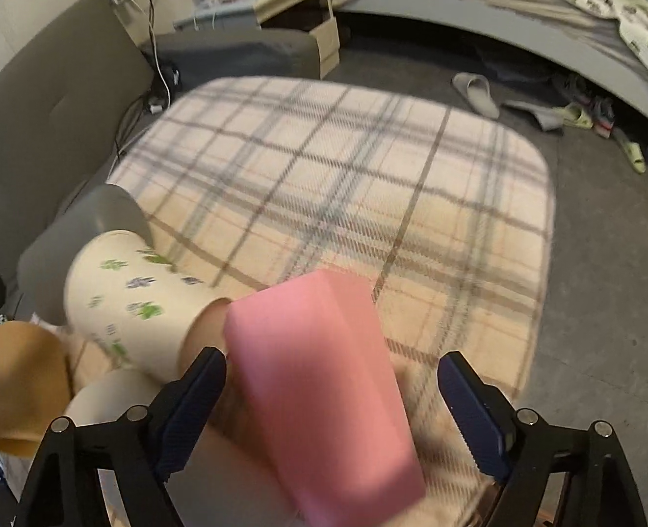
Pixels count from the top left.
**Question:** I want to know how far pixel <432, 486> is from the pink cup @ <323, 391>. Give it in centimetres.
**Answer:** 8.8 centimetres or so.

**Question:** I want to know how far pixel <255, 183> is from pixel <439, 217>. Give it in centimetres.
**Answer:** 13.0 centimetres or so.

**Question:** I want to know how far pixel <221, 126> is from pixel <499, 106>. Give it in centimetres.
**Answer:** 109.6 centimetres or so.

